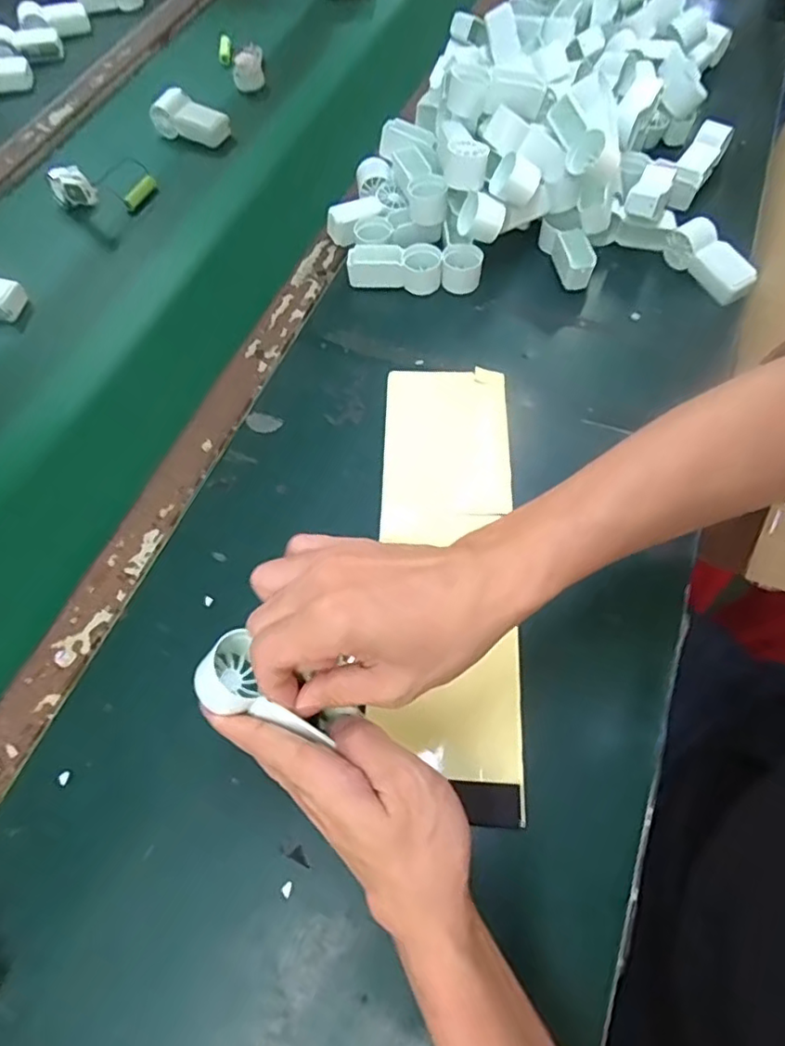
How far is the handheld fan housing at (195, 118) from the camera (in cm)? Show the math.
Opposite edges: (153, 103), (224, 143)
True span ~ 10.4 cm
Span in pixels = sqrt((224 - 153)**2 + (143 - 103)**2) = 81 px
Focal length ~ 590 px
Depth = focal length * true span / span in pixels = 590 * 10.4 / 81 = 75.8 cm
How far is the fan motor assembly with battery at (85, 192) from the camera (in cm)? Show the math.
Opposite edges: (49, 186), (158, 189)
True span ~ 12.6 cm
Span in pixels = sqrt((158 - 49)**2 + (189 - 186)**2) = 109 px
Depth = focal length * true span / span in pixels = 590 * 12.6 / 109 = 68.2 cm
